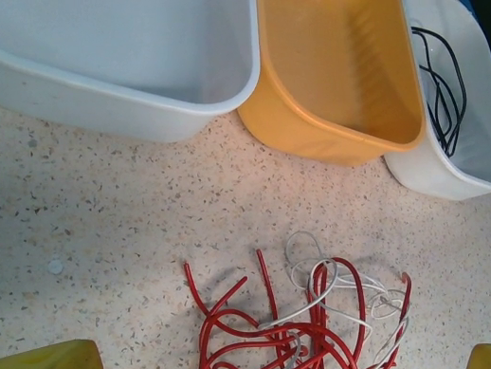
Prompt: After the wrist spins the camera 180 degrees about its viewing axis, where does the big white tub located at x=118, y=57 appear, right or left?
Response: right

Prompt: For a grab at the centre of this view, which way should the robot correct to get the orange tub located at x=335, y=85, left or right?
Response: right

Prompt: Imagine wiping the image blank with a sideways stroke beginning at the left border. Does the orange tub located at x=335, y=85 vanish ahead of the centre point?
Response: no

